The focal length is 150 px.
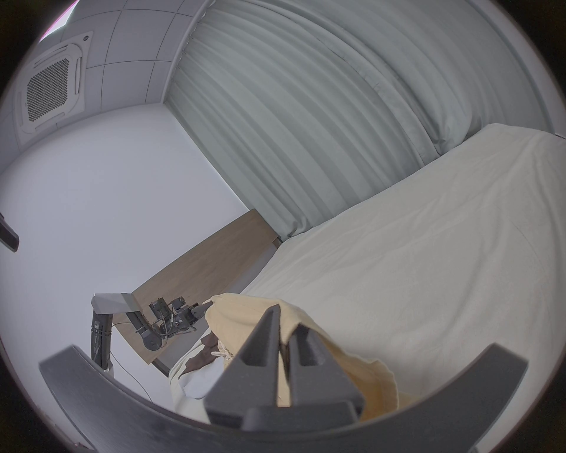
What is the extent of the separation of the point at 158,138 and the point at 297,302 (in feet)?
6.603

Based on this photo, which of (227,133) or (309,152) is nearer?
(309,152)

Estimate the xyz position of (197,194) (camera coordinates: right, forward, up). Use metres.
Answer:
(-0.805, 1.317, 0.311)

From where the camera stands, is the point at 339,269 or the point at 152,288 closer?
the point at 339,269

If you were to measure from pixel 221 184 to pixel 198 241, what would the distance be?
69.2 cm

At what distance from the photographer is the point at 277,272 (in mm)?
934

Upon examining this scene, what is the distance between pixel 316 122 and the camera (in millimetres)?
911

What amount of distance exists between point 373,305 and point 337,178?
951mm

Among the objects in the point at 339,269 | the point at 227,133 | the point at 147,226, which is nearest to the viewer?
the point at 339,269

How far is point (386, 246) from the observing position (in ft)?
1.473

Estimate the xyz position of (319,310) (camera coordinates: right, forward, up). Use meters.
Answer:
(0.113, 0.421, -0.250)

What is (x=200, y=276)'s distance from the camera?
39.10 inches

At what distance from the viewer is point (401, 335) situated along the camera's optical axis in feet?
0.638

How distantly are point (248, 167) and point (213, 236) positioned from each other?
27.43 inches

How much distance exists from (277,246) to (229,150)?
105.6cm

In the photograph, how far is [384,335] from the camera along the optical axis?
0.220 m

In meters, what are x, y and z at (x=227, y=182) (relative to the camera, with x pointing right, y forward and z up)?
(-0.583, 1.533, 0.473)

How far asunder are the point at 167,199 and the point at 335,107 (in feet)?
4.833

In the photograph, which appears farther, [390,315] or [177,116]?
[177,116]

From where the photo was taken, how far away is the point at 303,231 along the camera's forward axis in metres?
1.427

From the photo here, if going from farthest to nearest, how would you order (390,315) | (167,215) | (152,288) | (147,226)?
(167,215), (147,226), (152,288), (390,315)

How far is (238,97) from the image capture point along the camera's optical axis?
101.9cm

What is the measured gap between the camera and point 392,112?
0.635 metres
